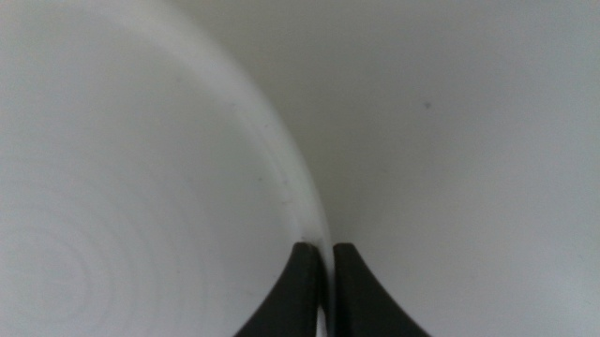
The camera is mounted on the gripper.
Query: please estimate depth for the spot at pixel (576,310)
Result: About 5.9 inches
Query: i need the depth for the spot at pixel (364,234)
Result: About 5.7 inches
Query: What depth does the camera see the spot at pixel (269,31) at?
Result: About 5.0 inches
